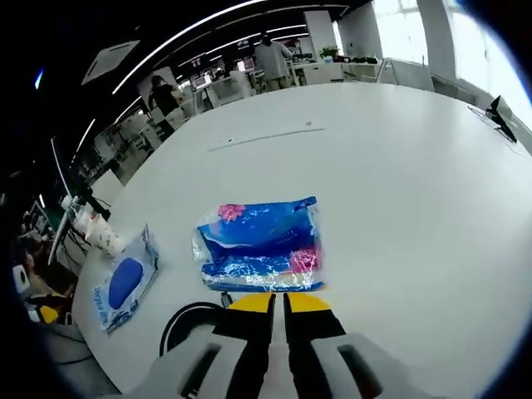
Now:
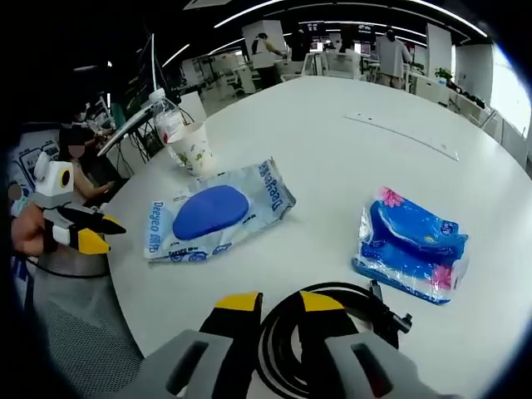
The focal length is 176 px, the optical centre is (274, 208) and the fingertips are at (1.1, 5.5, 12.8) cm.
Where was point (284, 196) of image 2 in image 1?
[152, 252]
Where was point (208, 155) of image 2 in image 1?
[114, 238]
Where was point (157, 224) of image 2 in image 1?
[100, 304]
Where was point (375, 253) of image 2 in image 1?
[219, 269]
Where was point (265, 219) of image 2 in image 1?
[149, 274]
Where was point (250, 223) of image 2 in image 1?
[143, 280]
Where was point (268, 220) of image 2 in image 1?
[151, 273]
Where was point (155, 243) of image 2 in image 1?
[104, 318]
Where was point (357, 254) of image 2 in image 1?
[203, 276]
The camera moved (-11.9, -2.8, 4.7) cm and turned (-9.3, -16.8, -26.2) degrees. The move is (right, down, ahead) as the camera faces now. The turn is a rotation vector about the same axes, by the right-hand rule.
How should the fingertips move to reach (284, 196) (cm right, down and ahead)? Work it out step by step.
In image 1: (152, 252)
Lens distortion: too large to triangulate
Estimated depth: about 19.2 cm
Right of the camera = (x - centre x) * depth / focal length = (284 - 274) * 19.2 / 176 = 1.1 cm
Down from the camera = (y - centre y) * depth / focal length = (196 - 208) * 19.2 / 176 = -1.3 cm
Offset = (right, down, depth) - fingertips = (1.1, -1.3, 19.2) - (1.1, 5.5, 12.8) = (0.0, -6.8, 6.4) cm
Would the fingertips close on that exact spot? no
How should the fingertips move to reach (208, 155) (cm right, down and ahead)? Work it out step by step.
In image 1: (114, 238)
Lens distortion: too large to triangulate
Estimated depth: about 28.5 cm
Right of the camera: about -11.7 cm
Down from the camera: about -9.3 cm
Offset = (right, down, depth) - fingertips = (-11.7, -9.3, 28.5) - (1.1, 5.5, 12.8) = (-12.8, -14.8, 15.7) cm
Would the fingertips close on that exact spot? no
